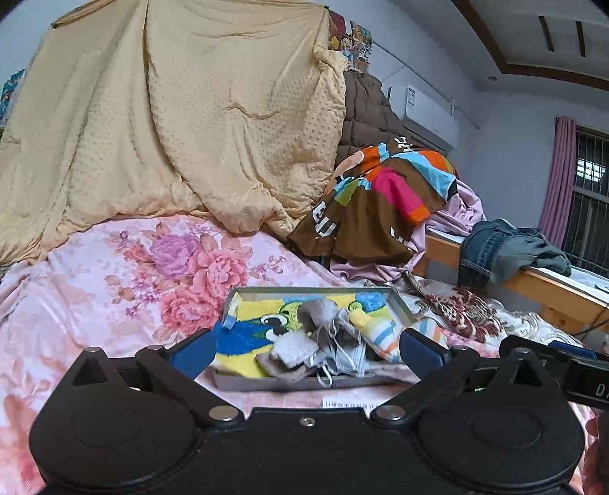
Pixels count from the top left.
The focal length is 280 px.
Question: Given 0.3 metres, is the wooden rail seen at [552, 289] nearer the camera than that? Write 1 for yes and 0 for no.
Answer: 0

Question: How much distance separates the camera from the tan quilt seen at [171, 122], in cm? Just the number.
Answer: 73.6

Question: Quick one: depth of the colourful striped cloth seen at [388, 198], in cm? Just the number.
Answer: 69.0

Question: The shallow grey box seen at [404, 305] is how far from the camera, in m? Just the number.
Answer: 0.570

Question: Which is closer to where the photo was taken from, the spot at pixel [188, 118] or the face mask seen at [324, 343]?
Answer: face mask seen at [324, 343]

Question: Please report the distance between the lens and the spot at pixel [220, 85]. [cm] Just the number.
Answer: 86.4

